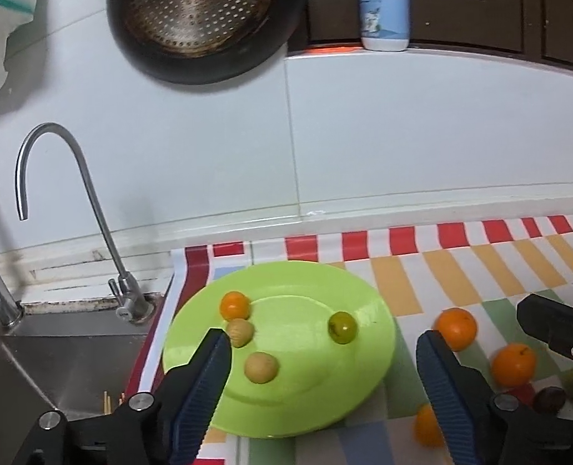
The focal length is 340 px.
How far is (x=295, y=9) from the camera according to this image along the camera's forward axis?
0.992 feet

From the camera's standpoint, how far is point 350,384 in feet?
0.821

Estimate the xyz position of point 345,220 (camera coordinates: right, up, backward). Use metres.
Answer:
(0.075, 0.016, -0.435)

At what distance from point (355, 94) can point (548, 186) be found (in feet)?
1.159

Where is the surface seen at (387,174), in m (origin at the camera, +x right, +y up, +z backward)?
(0.129, 0.076, -0.421)

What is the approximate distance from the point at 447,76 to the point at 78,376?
0.570m

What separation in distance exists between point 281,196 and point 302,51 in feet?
0.609

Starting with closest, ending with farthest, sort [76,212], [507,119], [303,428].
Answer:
[303,428] → [507,119] → [76,212]

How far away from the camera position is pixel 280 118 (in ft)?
1.256

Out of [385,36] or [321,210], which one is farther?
[321,210]

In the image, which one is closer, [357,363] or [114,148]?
[357,363]

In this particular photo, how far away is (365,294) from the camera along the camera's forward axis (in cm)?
33.6

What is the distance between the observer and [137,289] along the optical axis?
0.389m

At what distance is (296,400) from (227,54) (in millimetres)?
330

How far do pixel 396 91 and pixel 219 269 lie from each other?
12.31 inches

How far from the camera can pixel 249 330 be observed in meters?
0.315

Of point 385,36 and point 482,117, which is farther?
point 482,117

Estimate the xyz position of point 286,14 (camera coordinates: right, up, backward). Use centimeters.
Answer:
(-0.6, 22.4, -30.0)

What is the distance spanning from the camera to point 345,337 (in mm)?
291

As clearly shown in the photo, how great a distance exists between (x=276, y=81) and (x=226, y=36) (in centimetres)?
8.4

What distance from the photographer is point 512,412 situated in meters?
0.062

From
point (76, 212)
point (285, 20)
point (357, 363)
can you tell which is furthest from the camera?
point (76, 212)

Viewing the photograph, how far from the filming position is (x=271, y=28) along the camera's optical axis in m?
0.303
